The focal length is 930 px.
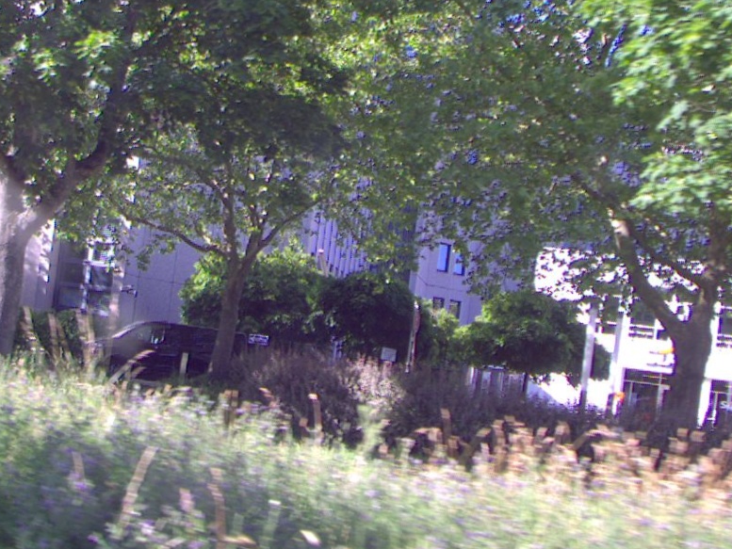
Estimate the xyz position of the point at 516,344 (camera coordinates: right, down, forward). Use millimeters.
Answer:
(4754, 2228, 31068)

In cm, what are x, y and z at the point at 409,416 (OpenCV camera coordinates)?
(75, 255, 1740)

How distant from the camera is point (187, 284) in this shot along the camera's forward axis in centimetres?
3887

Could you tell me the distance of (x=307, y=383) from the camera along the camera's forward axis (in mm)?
17522

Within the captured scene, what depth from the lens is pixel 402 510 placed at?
196 inches

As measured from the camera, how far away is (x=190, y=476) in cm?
464

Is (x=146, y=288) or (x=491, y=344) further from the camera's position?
(x=146, y=288)

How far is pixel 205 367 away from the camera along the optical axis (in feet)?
79.8

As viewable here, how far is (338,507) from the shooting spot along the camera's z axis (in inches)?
216

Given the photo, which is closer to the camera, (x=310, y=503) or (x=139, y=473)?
(x=139, y=473)

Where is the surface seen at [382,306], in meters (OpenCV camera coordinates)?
(0.44, 1.10, 32.93)

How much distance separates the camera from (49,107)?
11135 millimetres

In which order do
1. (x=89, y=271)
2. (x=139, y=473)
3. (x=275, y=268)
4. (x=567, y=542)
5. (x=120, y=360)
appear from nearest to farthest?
(x=139, y=473) < (x=567, y=542) < (x=120, y=360) < (x=275, y=268) < (x=89, y=271)

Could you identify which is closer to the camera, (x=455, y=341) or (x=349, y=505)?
(x=349, y=505)

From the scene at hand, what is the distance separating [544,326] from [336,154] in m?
16.8

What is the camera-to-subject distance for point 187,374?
25318mm

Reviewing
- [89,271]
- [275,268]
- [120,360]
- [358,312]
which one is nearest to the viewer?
[120,360]

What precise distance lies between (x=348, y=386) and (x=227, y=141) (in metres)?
6.00

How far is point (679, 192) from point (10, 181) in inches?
377

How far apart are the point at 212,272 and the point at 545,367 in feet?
44.6

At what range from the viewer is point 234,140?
1308cm

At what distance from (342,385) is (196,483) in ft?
41.2

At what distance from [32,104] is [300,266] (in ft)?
82.7
